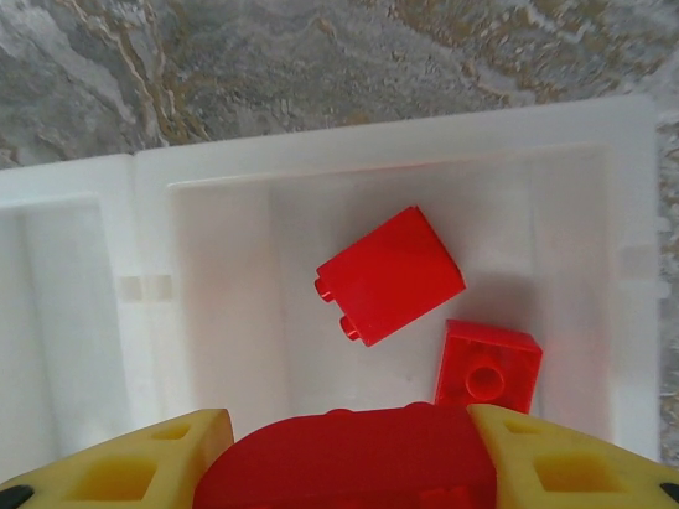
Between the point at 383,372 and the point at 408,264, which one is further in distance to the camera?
the point at 383,372

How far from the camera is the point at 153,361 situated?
12.6 centimetres

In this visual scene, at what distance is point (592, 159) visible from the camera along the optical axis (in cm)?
10.3

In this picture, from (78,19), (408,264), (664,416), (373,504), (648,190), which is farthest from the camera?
(78,19)

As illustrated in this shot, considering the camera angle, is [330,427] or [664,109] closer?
[330,427]

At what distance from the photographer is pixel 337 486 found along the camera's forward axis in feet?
0.231

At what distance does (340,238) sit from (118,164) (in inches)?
3.56

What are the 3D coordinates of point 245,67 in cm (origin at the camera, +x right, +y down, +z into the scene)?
(-3.7, -7.5, 19.2)

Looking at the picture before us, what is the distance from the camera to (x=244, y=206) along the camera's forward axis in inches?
6.65

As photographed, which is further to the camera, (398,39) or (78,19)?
(78,19)

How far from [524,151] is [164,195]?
8.7 cm

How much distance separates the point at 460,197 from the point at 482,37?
5.8 centimetres

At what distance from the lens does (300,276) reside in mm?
194

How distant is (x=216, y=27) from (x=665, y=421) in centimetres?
23.1

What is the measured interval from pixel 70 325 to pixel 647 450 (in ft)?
0.737

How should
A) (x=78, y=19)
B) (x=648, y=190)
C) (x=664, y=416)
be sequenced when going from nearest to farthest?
(x=648, y=190) → (x=664, y=416) → (x=78, y=19)

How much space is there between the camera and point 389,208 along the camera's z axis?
185 mm

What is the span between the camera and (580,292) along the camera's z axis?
0.113 meters

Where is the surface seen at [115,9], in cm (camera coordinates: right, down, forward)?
(-9.4, -10.3, 20.0)

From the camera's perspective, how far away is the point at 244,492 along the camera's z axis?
0.070 m

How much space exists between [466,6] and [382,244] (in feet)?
0.309

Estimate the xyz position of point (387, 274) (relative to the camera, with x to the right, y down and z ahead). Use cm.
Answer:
(1.5, 0.6, 15.7)

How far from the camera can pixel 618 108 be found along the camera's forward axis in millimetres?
99
